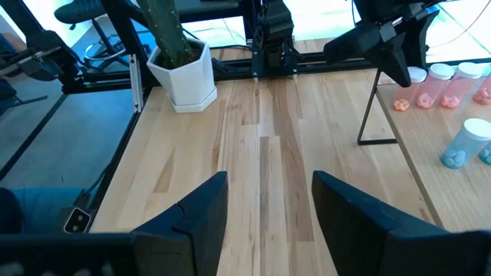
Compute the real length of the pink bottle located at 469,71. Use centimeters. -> 6.3
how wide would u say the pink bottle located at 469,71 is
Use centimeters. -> 2.6
